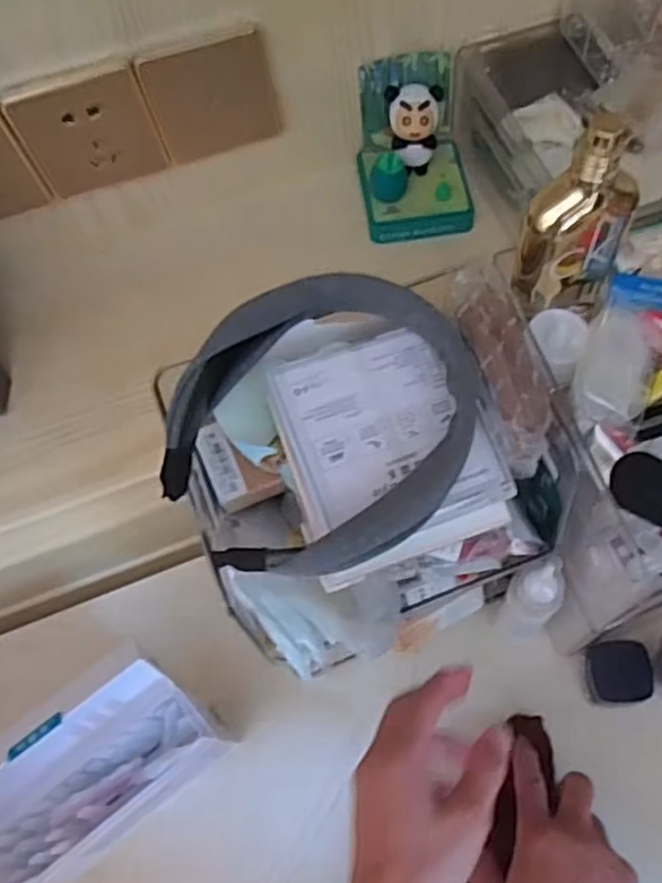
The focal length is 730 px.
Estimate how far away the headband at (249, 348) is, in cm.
34.4
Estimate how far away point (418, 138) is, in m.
0.525
